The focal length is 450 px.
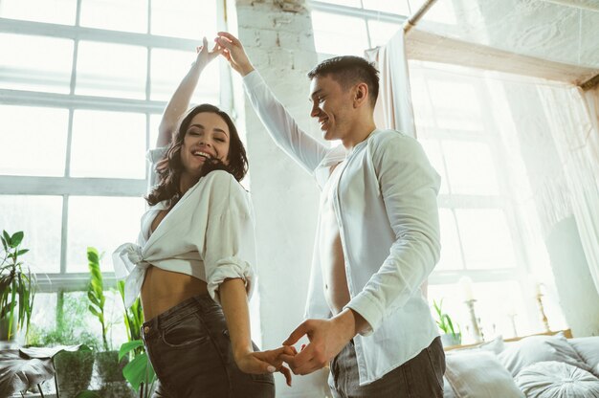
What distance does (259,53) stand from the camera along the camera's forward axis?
2.95 meters

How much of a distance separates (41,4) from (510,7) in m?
3.17

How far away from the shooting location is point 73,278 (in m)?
2.60

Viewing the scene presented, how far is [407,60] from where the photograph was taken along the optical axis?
8.90ft

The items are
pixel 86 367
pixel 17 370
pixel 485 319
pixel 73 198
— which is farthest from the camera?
pixel 485 319

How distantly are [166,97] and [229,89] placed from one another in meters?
0.46

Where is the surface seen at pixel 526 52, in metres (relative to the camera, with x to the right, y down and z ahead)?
(1.51, -0.97, 2.96)

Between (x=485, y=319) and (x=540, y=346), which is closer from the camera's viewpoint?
(x=540, y=346)

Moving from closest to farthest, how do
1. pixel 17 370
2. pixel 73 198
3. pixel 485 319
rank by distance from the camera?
pixel 17 370
pixel 73 198
pixel 485 319

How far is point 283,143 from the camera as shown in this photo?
6.76ft

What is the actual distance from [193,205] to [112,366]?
5.46 ft

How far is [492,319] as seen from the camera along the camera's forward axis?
3.77 metres

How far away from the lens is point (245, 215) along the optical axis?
3.49ft

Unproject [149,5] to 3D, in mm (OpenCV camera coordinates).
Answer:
(-1180, -1527, 3512)

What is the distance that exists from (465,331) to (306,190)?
75.1 inches

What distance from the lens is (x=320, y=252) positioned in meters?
1.42

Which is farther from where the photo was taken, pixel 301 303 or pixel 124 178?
pixel 124 178

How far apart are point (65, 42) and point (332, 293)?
295 centimetres

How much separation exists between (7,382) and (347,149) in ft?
4.83

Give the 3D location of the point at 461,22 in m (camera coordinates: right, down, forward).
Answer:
(0.94, -1.03, 2.60)

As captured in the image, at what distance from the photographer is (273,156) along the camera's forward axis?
2719mm

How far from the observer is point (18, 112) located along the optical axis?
291 cm
